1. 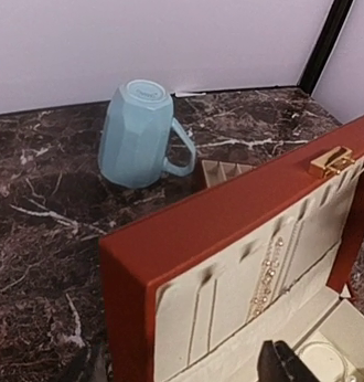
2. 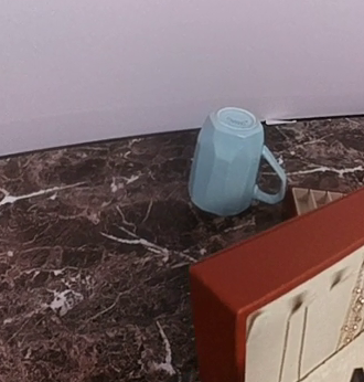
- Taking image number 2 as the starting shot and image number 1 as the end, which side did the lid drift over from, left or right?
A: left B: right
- B
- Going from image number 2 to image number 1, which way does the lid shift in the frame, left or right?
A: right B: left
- B
